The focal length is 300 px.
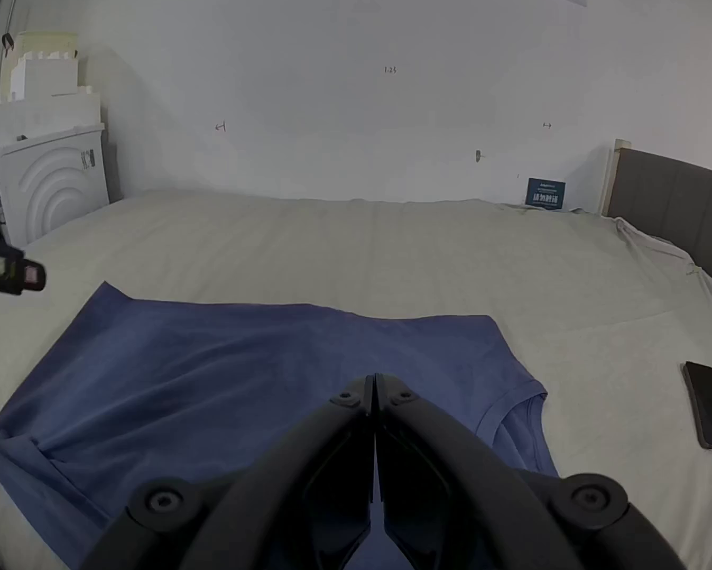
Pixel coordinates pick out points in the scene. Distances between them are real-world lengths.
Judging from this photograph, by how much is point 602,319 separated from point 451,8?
1.058m

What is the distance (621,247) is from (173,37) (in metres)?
1.747

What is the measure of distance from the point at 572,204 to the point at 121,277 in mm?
1475

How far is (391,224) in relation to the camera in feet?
2.483

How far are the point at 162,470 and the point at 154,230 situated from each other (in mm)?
668

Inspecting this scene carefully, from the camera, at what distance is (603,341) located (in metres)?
0.339

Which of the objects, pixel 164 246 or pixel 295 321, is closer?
pixel 295 321

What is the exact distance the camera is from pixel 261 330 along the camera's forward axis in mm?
372

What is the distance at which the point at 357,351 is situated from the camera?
34.4cm

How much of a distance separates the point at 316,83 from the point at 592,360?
1084 mm

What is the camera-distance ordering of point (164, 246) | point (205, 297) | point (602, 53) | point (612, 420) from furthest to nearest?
point (602, 53) > point (164, 246) > point (205, 297) > point (612, 420)

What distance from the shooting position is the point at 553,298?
0.441 meters

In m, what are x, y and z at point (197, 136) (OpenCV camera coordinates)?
(-0.647, -0.568, 1.000)

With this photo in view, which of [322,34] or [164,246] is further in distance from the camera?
[322,34]

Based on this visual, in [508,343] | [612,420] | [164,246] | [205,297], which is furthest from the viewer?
[164,246]

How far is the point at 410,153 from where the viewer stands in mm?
977

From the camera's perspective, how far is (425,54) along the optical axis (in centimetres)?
79.5

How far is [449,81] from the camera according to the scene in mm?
836

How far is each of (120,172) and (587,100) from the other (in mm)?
2083

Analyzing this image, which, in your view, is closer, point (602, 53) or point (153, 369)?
point (153, 369)

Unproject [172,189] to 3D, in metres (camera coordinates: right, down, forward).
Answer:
(-0.812, -0.389, 1.116)

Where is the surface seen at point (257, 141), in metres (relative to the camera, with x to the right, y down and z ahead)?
(-0.377, -0.520, 1.000)

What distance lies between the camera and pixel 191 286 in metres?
0.464
